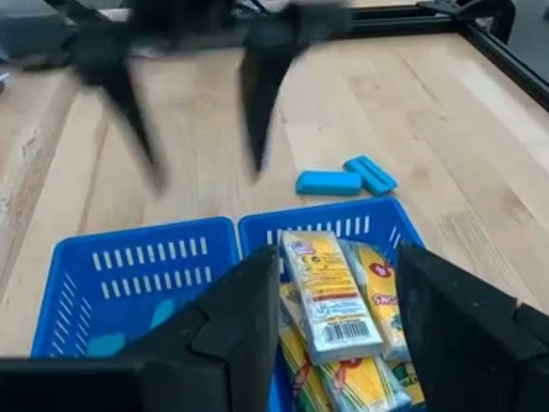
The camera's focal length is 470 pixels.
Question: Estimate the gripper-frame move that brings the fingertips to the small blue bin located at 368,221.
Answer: right by 4.5 cm, down by 9.0 cm, forward by 21.0 cm

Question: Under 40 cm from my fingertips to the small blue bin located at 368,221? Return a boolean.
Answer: true

